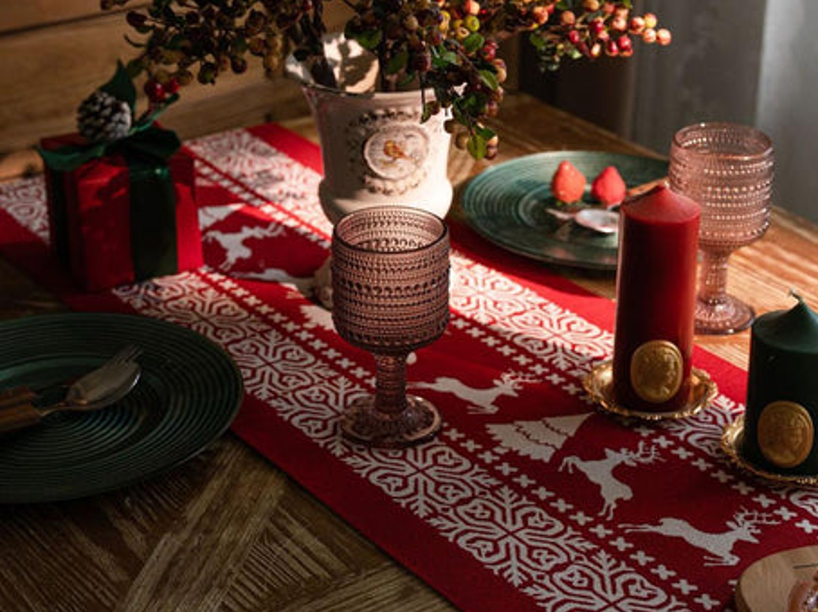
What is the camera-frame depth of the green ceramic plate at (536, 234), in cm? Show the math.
Opposite edges: (460, 213), (667, 164)
Actual size across the view ≈ 24.1 cm
Size in the image = √((667 - 460)² + (213 - 164)²) = 213 px
Focal length ≈ 1420 px
Distance from the camera = focal length × actual size / size in the image = 1420 × 24.1 / 213 = 160.7 cm
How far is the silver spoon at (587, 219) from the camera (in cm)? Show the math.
Opposite edges: (547, 211), (619, 220)
Actual size across the view ≈ 8.0 cm
Size in the image = √((619 - 547)² + (220 - 211)²) = 73 px
Distance from the camera = focal length × actual size / size in the image = 1420 × 8.0 / 73 = 155.6 cm
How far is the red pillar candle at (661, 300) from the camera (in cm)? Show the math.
Opposite edges: (662, 185), (648, 413)
Actual size across the view ≈ 19.2 cm
Size in the image = √((662 - 648)² + (413 - 185)²) = 228 px
Distance from the camera = focal length × actual size / size in the image = 1420 × 19.2 / 228 = 119.6 cm
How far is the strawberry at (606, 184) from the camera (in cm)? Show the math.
Opposite edges: (609, 165), (609, 208)
Actual size across the view ≈ 4.8 cm
Size in the image = 208 - 165 = 43 px
Distance from the camera = focal length × actual size / size in the image = 1420 × 4.8 / 43 = 158.5 cm
